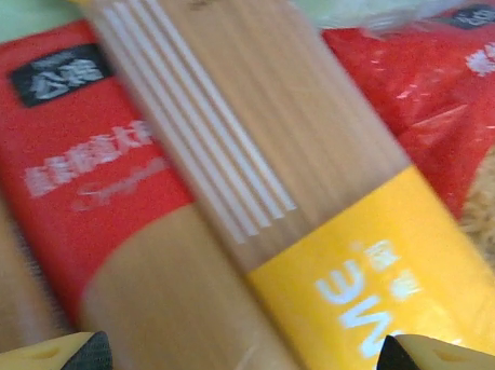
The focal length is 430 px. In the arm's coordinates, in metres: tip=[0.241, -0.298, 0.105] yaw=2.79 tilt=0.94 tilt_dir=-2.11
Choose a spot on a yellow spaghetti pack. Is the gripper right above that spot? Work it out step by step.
Yellow spaghetti pack: at (329, 250)
Where the gripper would land: (201, 345)
Gap right in the picture ≈ 0.040 m
Gap up in the picture ≈ 0.032 m
Picture right, in the arm's axes = (cos(yaw), sin(yaw)) = (cos(2.79), sin(2.79)) = (-0.939, 0.344)
Picture up, in the arm's axes = (-sin(yaw), cos(yaw)) = (-0.344, -0.939)
Move = gap right * picture right + gap up * picture up = 0.040 * (-0.939, 0.344) + 0.032 * (-0.344, -0.939) = (-0.049, -0.016) m
Goal = tip + move = (0.241, -0.298) + (-0.049, -0.016) = (0.192, -0.314) m
Distance to move = sqrt((-0.049)^2 + (-0.016)^2) = 0.052 m
Lined up (within 0.02 m)? 0.052 >= 0.02, so no
